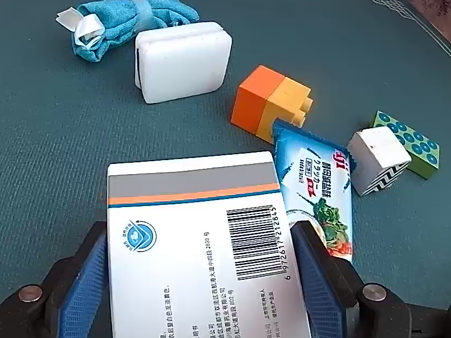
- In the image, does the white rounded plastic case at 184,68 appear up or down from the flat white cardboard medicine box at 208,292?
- Up
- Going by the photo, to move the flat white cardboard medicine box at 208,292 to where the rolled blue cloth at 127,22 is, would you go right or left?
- Left
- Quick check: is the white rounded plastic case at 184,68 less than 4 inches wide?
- Yes
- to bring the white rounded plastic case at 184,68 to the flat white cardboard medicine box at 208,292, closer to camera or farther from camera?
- Closer
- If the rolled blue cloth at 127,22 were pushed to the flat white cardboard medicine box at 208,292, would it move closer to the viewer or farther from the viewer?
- Closer
